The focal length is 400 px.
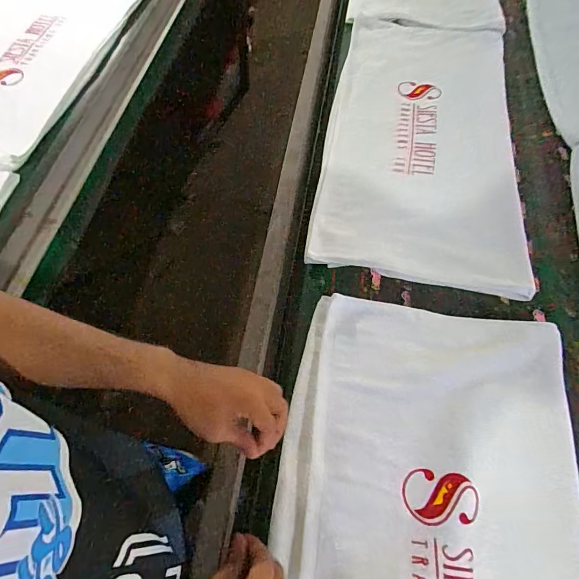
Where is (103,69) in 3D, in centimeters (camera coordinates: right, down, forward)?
(-43.7, -51.7, 93.5)

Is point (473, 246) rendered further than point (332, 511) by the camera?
Yes

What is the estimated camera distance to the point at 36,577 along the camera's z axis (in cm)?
23.4

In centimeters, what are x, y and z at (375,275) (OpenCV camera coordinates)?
(13.9, -2.3, 64.5)

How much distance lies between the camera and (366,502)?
47.0 centimetres

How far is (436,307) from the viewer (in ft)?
2.044

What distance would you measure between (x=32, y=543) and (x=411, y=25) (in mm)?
1272

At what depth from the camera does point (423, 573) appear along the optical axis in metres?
0.433

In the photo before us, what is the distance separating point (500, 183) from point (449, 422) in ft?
1.540

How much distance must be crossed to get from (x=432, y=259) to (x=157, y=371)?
0.469 m

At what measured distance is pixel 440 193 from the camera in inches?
28.71

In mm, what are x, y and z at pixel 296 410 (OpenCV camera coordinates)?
(9, 162, 531)

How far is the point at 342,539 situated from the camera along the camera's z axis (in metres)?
0.448

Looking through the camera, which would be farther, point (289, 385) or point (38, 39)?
point (38, 39)

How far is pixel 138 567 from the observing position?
1.004 ft

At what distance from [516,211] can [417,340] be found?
32.1 cm

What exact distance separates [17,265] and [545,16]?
1475 millimetres

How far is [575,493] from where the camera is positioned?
471mm

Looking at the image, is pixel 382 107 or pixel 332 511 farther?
pixel 382 107

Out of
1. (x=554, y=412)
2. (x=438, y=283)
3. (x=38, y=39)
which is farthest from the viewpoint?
(x=38, y=39)

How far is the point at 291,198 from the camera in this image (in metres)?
0.737

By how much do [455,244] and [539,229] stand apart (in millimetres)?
196

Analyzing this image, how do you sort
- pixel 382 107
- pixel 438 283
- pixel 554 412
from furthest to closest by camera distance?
pixel 382 107, pixel 438 283, pixel 554 412
